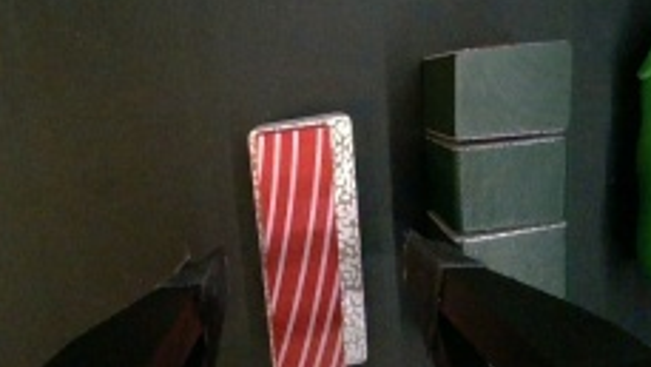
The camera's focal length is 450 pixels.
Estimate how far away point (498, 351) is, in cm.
9.1
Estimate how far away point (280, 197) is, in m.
0.15
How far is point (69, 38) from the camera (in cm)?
16.7
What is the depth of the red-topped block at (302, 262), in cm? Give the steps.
Real span ≈ 3.4 cm
Endpoints: (263, 267), (359, 257)
Span in pixels = √((359 - 263)² + (267 - 257)²) = 97 px
Distance from the camera = focal length · real span / span in pixels = 450 · 3.4 / 97 = 15.8 cm
